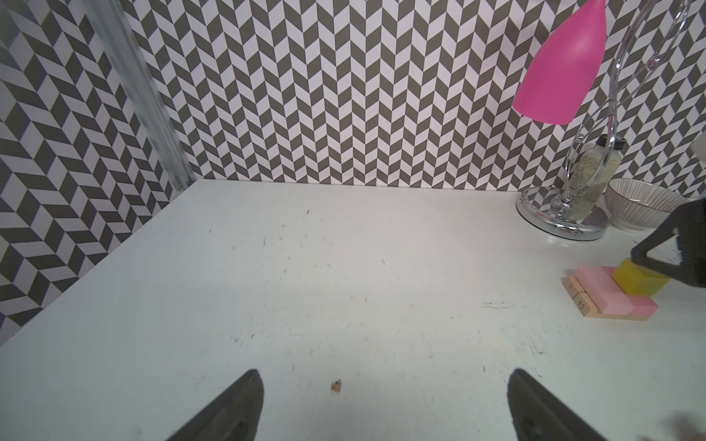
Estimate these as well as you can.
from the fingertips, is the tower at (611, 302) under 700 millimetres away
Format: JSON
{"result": true}
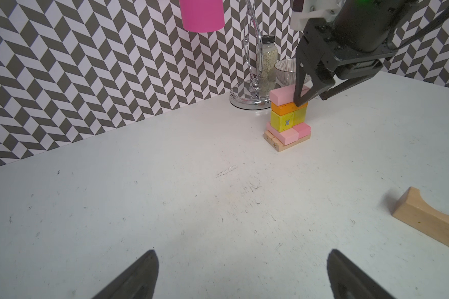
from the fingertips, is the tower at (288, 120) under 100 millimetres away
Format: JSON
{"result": false}
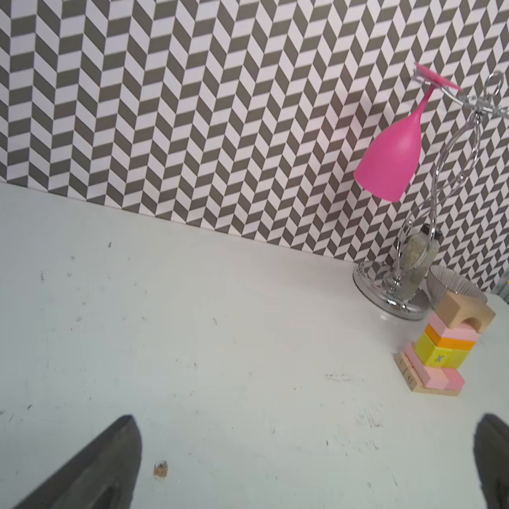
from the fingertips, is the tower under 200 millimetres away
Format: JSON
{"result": false}
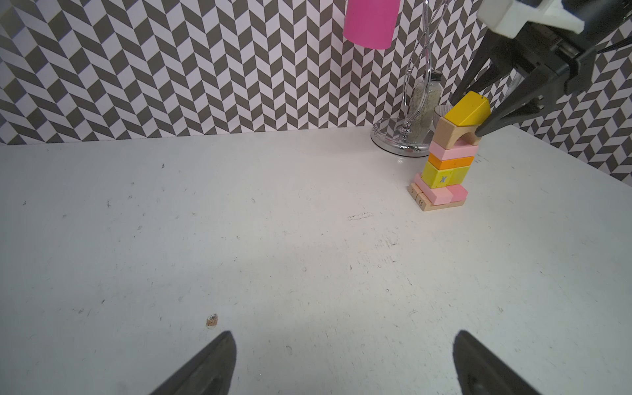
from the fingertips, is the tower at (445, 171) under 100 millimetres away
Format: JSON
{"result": false}
